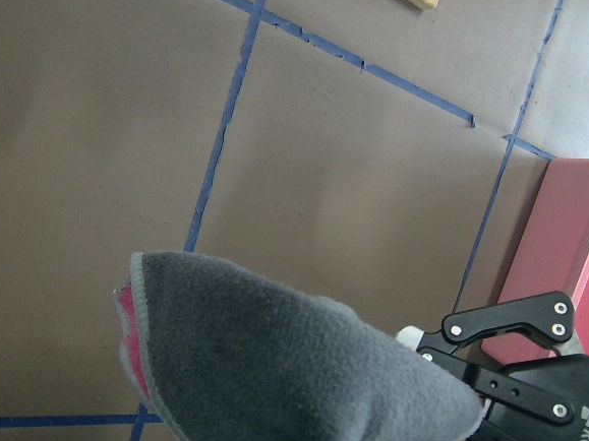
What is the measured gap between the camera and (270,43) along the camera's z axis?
0.43 m

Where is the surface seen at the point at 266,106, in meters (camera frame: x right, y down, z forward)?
(-0.027, -0.107, 0.444)

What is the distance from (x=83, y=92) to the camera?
36.7 cm

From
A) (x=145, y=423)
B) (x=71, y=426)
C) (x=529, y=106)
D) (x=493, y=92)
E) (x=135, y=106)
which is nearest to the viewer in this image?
(x=135, y=106)

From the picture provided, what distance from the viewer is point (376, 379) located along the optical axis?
0.15 metres

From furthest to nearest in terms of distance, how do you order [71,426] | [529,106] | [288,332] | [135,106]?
[529,106] → [71,426] → [135,106] → [288,332]

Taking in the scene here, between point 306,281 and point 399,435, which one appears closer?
point 399,435

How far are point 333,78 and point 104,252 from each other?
271 millimetres

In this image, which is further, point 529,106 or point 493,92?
point 529,106

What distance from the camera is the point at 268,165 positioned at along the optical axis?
0.46 m

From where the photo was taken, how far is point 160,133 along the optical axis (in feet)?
1.32

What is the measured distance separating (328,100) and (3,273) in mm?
325

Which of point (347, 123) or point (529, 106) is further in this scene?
point (529, 106)

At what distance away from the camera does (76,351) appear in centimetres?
40.9

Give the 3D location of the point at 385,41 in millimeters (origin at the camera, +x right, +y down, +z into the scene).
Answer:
(94, -187, 494)

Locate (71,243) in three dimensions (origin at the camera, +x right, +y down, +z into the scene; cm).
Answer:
(-18.2, 1.9, 38.7)

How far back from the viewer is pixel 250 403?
14.6 centimetres

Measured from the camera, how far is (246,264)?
0.47 meters

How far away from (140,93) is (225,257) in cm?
16.7

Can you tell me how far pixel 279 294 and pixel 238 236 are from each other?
1.023ft

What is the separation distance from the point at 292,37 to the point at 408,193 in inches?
8.94

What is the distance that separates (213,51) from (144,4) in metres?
0.06

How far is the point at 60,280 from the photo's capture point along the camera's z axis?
1.277ft
